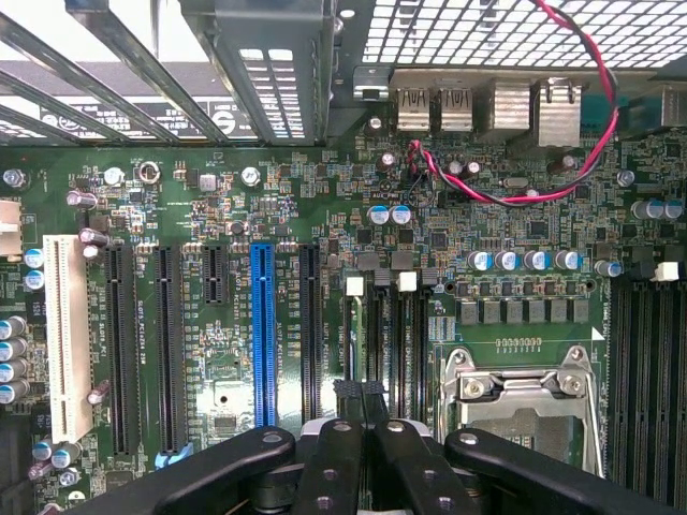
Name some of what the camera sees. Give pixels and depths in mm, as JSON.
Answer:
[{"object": "processor socket", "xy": [520, 393], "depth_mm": 191}]

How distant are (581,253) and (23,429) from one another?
0.26 metres

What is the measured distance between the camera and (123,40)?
0.288ft

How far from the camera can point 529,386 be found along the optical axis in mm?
192

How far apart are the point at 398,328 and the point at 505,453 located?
0.324ft

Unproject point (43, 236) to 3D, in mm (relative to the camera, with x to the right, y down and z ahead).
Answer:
(-131, -11, 183)

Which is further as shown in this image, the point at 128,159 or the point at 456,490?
the point at 128,159

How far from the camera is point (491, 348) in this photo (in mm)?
197

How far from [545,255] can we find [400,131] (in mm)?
85

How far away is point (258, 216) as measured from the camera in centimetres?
18.8

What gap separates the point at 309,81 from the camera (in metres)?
0.11

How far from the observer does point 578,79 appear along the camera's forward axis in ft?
0.53

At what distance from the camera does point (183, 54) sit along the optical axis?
0.19 m

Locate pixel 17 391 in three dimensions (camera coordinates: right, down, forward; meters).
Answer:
(-0.140, 0.055, 0.180)

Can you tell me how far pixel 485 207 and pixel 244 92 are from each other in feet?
0.40

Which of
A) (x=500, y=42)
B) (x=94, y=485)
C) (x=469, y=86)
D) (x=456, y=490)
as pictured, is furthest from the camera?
(x=94, y=485)

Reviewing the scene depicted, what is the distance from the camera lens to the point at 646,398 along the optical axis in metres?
0.20

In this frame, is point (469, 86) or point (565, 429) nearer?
point (469, 86)
